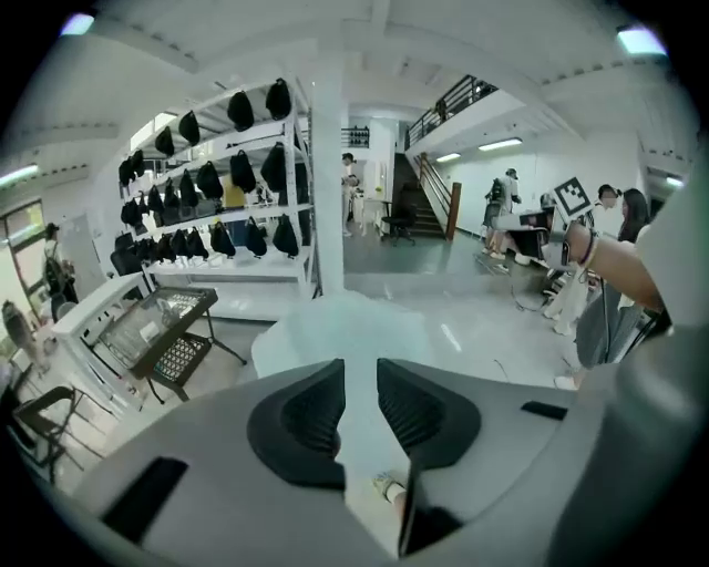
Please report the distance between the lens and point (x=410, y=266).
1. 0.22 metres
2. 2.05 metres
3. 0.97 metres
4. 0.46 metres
2.
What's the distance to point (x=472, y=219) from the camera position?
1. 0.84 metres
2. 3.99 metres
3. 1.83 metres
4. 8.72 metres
2.
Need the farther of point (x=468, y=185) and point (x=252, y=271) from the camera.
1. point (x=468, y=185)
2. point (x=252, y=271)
1.
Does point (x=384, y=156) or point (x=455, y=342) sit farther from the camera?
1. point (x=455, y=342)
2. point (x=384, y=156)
2.
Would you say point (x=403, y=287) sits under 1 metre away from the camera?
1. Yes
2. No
2.
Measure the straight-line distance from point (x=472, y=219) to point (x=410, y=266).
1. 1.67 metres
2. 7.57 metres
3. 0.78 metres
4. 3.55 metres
4.
